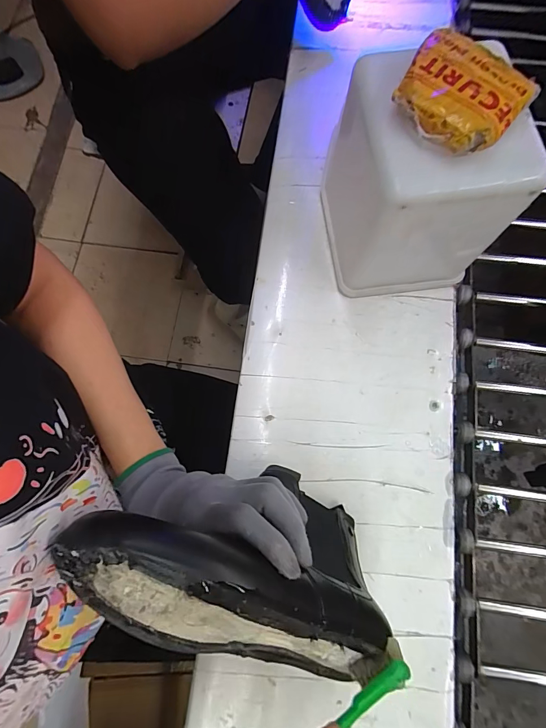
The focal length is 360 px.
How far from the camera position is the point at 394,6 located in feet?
1.76

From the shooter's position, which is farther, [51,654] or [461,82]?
[461,82]

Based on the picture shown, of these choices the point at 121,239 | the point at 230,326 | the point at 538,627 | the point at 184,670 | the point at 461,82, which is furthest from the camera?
the point at 121,239

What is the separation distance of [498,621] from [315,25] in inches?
33.93

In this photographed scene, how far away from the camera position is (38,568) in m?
0.18

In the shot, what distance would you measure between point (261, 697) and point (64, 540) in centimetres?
26.7

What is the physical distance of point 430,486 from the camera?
0.37 meters

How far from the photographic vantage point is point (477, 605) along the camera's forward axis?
37.4 centimetres

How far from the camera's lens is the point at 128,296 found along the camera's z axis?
1303 millimetres

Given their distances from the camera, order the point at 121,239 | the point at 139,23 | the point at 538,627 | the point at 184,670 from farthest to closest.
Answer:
the point at 121,239 → the point at 184,670 → the point at 538,627 → the point at 139,23

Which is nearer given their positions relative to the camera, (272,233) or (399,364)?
(399,364)

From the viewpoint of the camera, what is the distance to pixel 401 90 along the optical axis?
0.27 metres

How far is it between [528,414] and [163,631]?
0.61 m

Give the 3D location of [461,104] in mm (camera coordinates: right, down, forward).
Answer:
(131, -181, 257)

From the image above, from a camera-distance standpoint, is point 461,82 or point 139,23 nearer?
point 461,82

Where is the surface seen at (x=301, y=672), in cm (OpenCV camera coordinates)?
(2.6, 28.0, 33.0)

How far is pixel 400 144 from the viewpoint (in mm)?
280

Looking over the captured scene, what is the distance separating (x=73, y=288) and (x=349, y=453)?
0.30m

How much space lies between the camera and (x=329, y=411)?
39.0 centimetres

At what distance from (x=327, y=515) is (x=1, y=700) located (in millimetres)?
244

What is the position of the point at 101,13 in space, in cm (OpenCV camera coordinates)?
(-17.1, -35.0, 35.4)

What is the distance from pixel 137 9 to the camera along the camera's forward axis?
13.10 inches

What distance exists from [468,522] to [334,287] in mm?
294
